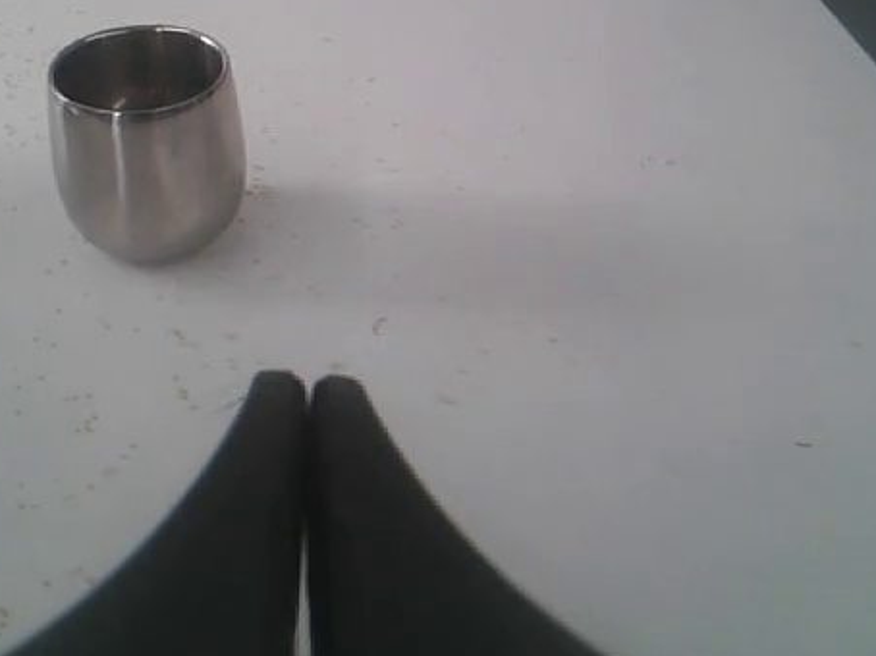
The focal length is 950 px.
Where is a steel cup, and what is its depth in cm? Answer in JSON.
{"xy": [147, 147], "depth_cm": 35.2}
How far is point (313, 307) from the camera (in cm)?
37.0
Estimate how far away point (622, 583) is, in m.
0.276
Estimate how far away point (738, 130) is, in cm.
46.0
